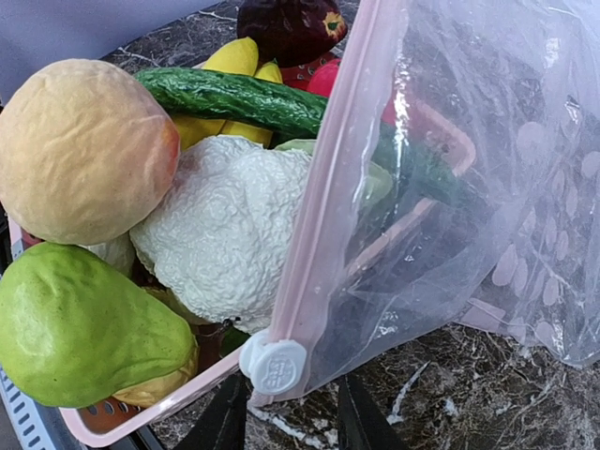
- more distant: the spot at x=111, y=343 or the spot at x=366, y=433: the spot at x=111, y=343
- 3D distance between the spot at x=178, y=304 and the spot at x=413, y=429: 17cm
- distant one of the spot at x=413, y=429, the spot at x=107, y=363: the spot at x=413, y=429
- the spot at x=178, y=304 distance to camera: 15cm
